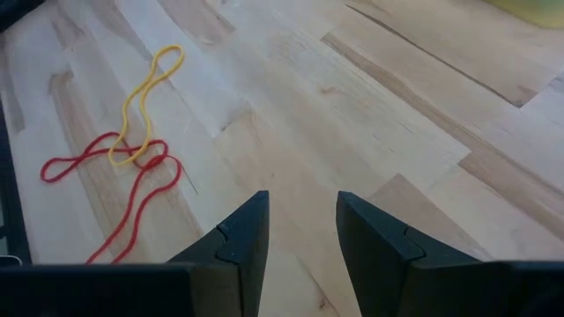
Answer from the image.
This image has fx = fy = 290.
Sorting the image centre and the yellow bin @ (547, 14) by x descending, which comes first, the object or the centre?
the object

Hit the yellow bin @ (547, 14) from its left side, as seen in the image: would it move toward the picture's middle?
no

